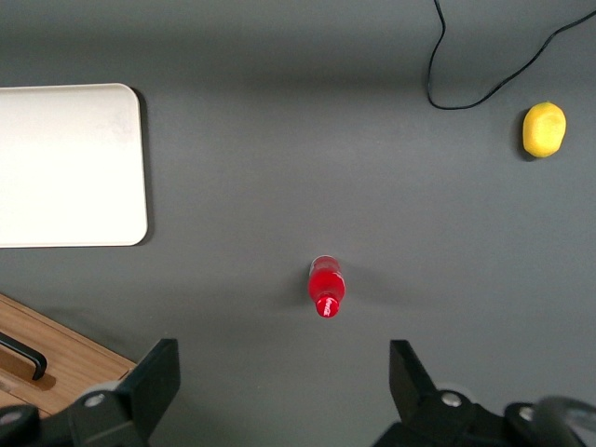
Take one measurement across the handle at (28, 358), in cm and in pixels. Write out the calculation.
True size ≈ 7.8 cm
Endpoints: (7, 335), (44, 374)
Size in pixels = √((44 − 7)² + (374 − 335)²) = 54 px
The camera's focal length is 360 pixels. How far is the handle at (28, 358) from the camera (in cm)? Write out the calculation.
Depth = focal length × true size ÷ size in pixels = 360 × 7.8 ÷ 54 = 52.0 cm
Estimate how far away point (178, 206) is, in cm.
60.7
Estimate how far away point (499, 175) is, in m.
0.58
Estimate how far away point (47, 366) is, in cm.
53.5
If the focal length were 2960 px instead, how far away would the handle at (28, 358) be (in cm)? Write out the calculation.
Depth = focal length × true size ÷ size in pixels = 2960 × 7.8 ÷ 54 = 427.6 cm
